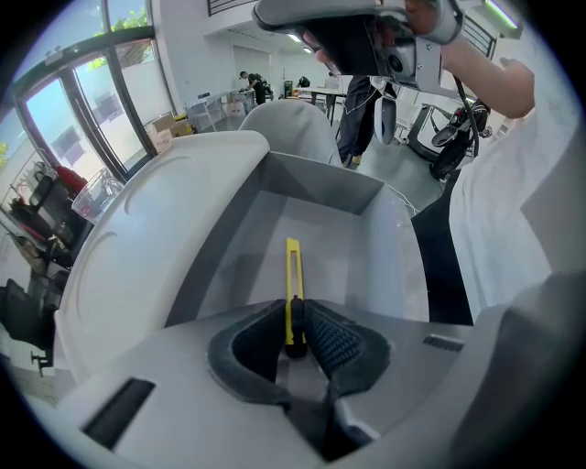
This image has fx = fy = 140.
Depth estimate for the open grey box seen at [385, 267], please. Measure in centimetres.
~9.5 cm.
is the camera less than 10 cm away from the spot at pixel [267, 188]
No.
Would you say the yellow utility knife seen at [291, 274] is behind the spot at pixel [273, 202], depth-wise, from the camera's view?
No.
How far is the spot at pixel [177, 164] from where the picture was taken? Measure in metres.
~0.106 m.
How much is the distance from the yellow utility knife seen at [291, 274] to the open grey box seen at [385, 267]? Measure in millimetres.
~80 mm.
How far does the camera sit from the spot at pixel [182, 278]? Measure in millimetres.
~62 mm.
